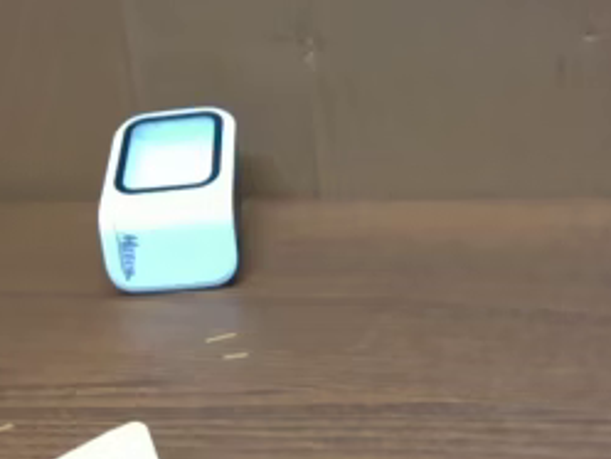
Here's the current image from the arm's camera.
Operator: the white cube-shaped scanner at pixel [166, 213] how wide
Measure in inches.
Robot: 3.4 inches
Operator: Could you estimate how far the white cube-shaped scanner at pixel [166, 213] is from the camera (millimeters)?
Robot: 516 millimeters
